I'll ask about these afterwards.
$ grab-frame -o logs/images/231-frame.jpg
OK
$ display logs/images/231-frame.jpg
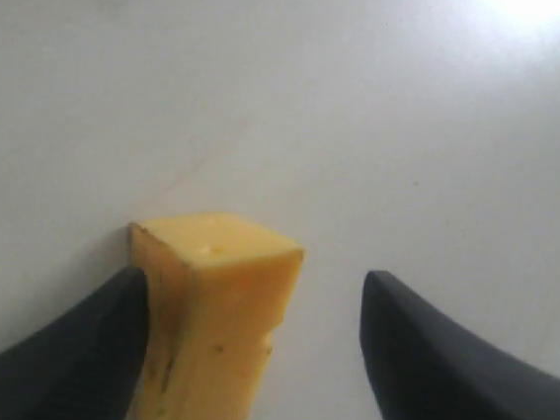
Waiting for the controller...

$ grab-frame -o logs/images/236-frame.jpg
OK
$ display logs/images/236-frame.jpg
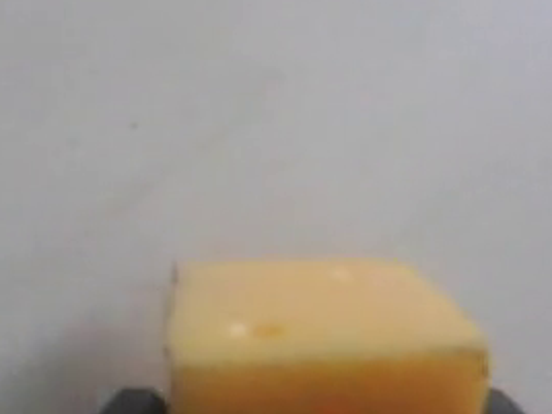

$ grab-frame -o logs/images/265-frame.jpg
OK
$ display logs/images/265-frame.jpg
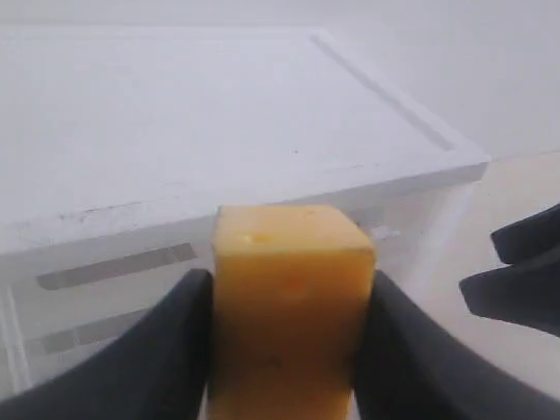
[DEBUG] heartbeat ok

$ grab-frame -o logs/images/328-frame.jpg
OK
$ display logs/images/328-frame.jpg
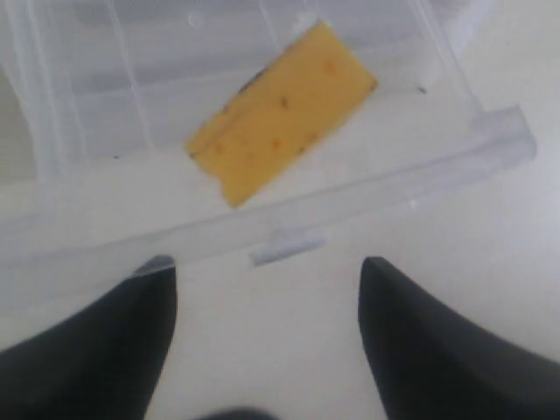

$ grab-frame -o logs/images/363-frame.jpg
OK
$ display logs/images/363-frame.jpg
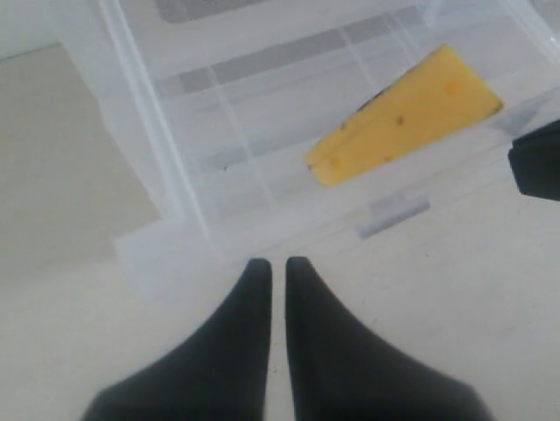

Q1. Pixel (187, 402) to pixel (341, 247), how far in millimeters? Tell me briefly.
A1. Close to 291 mm.

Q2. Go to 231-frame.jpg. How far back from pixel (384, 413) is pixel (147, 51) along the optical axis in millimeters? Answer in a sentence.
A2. Depth difference is 54 mm.

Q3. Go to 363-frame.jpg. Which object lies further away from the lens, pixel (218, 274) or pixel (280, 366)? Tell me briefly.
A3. Farther: pixel (218, 274)

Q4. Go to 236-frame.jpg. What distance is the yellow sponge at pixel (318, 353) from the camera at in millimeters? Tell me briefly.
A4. Roughly 102 mm from the viewpoint.

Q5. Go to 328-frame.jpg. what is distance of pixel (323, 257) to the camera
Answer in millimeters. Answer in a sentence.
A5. It's about 335 mm away.

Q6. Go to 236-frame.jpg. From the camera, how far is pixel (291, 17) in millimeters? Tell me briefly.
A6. Looks like 167 mm.

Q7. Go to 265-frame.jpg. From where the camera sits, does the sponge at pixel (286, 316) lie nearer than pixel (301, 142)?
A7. yes

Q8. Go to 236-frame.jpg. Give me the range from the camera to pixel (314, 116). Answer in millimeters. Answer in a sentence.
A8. Its depth is about 166 mm.

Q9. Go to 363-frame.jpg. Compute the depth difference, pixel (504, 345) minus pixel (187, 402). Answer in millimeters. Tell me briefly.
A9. By about 251 mm.

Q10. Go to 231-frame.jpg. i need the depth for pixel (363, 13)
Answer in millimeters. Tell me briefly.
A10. Looks like 216 mm.

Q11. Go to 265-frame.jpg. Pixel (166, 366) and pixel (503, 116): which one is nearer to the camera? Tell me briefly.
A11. Pixel (166, 366), it seems.

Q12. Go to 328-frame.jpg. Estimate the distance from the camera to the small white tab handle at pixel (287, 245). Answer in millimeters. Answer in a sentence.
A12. The depth is 333 mm.

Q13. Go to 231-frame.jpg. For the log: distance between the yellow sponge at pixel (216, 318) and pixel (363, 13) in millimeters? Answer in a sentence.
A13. I get 158 mm.

